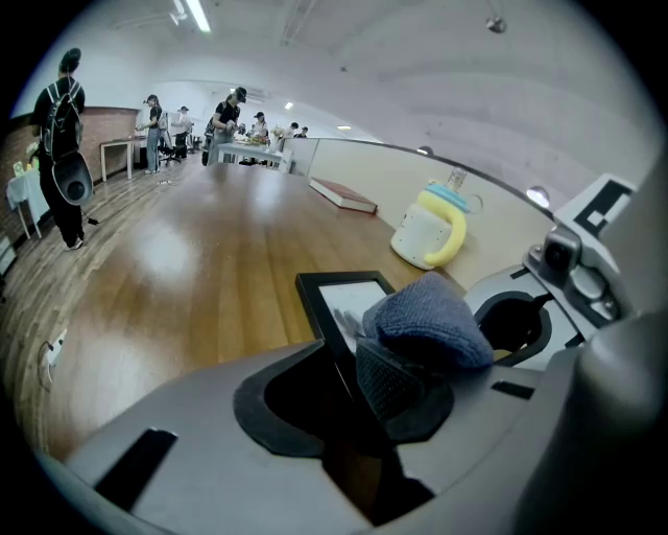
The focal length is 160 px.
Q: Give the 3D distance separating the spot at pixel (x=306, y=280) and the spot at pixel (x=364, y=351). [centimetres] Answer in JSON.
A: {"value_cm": 8.4}
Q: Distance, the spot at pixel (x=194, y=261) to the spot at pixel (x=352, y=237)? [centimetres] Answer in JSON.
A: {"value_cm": 25.8}
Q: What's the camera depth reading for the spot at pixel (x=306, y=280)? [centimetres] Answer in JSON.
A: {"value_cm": 14.9}
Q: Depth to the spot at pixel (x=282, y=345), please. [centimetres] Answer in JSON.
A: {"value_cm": 10.5}
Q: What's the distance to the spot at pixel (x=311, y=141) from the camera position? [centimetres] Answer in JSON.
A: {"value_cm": 114.6}
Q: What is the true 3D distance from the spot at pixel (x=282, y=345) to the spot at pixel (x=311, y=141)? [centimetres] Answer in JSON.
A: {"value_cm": 154.2}
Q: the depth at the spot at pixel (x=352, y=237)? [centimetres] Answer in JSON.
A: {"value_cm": 31.1}
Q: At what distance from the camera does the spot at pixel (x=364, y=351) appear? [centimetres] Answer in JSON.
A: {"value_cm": 9.1}
